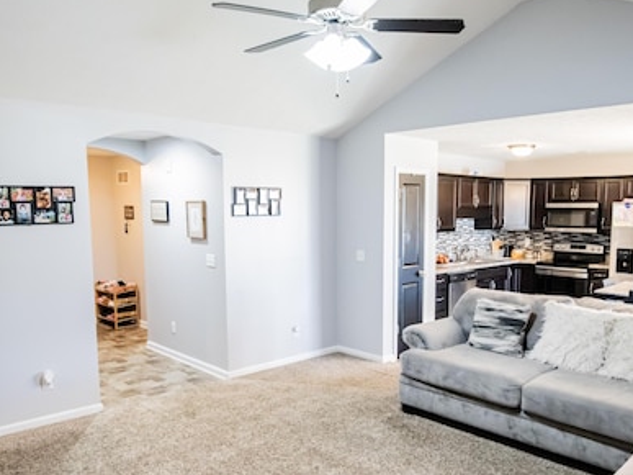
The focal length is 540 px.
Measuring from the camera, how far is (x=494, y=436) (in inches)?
147

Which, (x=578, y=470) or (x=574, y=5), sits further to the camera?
(x=574, y=5)

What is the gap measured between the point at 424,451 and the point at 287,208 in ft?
9.72

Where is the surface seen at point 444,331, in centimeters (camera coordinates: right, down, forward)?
(108, 80, 446)

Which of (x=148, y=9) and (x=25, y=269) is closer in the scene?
(x=148, y=9)

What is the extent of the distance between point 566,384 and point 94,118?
159 inches

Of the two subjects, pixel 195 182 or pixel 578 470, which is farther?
pixel 195 182

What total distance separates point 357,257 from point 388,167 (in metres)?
1.04

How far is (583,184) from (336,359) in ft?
15.7

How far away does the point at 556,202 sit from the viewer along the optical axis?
324 inches

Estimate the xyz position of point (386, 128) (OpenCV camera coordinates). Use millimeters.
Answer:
(728, -1105, 5598)

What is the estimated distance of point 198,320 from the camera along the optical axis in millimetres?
5649

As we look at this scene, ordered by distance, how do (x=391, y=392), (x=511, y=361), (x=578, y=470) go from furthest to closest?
(x=391, y=392), (x=511, y=361), (x=578, y=470)

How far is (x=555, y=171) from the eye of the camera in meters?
8.49

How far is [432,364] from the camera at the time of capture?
4.02m

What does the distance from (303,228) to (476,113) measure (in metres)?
2.14

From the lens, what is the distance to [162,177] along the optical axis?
19.9 ft

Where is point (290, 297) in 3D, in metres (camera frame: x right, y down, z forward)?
(-0.28, 0.65, 5.78)

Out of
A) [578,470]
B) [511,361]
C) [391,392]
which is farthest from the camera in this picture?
[391,392]

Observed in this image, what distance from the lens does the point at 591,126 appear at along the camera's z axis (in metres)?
5.10

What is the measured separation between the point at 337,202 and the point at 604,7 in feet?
10.3

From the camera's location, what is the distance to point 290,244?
5.76 meters

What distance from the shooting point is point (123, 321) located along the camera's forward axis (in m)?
7.49
